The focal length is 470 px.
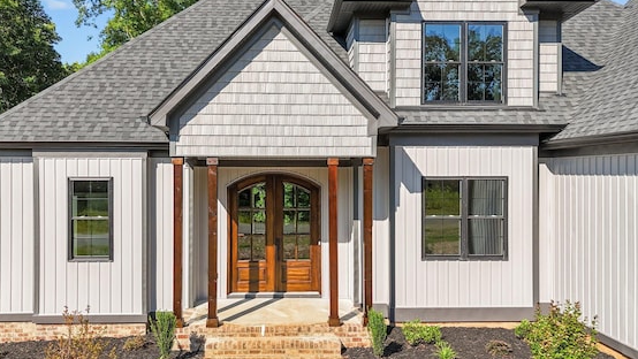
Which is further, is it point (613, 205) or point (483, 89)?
point (483, 89)

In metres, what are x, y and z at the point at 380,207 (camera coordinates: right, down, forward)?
(1.18, 0.54, 9.04)

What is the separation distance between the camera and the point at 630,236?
7348 millimetres

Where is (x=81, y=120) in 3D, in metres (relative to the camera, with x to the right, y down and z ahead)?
(-4.47, -1.11, 8.62)

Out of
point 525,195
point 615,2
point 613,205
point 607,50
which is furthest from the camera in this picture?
point 615,2

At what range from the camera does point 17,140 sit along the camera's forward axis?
8.12m

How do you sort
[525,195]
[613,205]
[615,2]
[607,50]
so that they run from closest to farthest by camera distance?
[613,205]
[525,195]
[607,50]
[615,2]

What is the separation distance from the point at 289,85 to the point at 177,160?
89.4 inches

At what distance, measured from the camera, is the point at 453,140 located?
899 cm

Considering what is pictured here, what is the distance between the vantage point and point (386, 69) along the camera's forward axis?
943cm

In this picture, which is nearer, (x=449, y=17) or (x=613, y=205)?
(x=613, y=205)

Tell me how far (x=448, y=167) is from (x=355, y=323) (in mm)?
3390

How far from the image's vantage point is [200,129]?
7.69 m

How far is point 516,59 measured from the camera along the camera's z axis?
927cm

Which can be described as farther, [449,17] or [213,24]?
[213,24]

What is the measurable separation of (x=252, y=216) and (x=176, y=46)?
13.8 feet

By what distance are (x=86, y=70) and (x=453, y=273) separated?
27.8ft

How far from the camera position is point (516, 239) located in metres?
9.06

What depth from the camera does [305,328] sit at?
788 cm

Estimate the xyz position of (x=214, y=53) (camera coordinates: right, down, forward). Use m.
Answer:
(-1.68, -2.03, 7.50)

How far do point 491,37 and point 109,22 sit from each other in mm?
18951

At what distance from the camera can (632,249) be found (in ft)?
23.9

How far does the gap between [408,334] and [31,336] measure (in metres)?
6.83
